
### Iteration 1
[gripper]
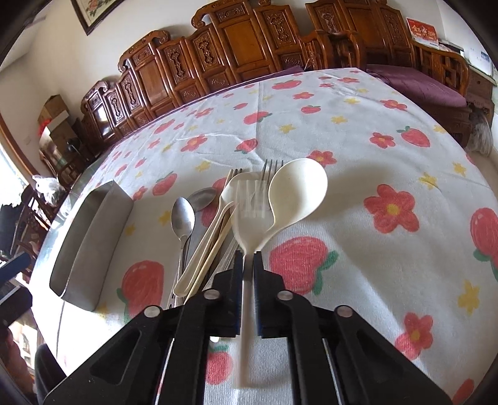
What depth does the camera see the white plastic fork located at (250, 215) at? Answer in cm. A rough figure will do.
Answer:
16 centimeters
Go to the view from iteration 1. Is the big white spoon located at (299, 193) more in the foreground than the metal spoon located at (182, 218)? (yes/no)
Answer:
yes

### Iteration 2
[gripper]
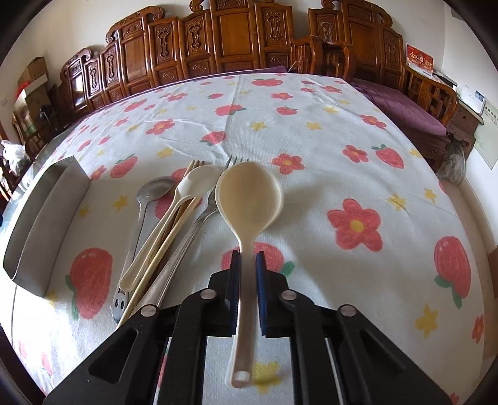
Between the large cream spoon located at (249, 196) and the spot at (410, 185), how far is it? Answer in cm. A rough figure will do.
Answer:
20 centimeters
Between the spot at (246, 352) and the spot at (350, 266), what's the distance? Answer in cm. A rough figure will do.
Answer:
10 centimeters
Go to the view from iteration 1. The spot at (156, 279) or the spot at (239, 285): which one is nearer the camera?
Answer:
the spot at (239, 285)
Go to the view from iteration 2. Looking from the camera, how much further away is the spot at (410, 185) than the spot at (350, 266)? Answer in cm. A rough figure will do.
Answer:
4 centimeters

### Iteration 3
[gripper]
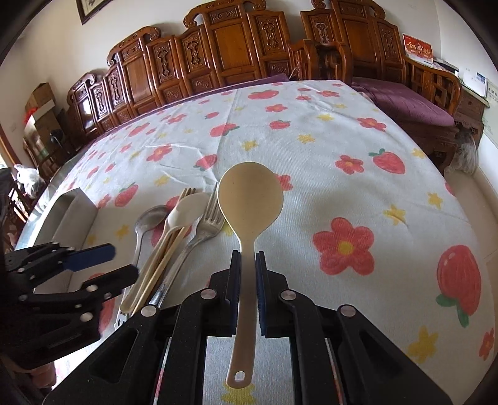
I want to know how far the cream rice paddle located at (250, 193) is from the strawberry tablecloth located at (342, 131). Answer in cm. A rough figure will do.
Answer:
20 centimeters
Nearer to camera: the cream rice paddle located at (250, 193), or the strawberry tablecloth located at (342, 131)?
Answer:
the cream rice paddle
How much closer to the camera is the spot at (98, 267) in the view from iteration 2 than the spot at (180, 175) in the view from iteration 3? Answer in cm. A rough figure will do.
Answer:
11 centimeters

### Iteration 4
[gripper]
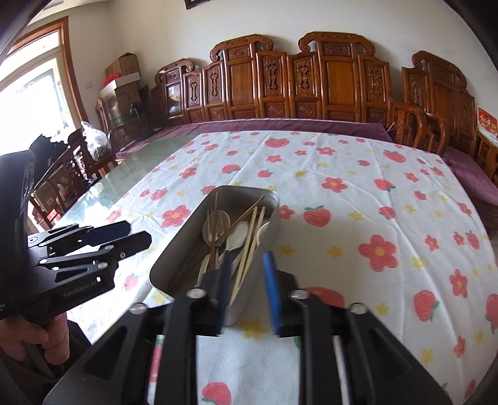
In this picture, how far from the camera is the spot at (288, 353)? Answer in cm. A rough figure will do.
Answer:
16 centimeters
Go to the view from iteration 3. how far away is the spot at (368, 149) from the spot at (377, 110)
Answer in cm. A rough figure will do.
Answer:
17 centimeters
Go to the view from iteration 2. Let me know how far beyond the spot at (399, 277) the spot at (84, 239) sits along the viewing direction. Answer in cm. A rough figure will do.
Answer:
5 centimeters
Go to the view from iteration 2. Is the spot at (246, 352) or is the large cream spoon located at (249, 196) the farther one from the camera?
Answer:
the large cream spoon located at (249, 196)
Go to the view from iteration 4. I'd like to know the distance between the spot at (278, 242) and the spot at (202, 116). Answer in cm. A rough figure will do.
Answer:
150 centimeters
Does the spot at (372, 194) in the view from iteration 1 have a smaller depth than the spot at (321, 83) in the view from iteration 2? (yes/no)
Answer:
yes
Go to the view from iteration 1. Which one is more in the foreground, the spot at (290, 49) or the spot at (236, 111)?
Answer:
the spot at (236, 111)
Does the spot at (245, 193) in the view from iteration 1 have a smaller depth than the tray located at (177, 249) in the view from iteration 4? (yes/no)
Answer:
yes
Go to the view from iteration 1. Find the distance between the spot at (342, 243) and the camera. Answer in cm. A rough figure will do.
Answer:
14 centimeters
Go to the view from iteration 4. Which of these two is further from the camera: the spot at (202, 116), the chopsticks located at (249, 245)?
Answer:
the spot at (202, 116)
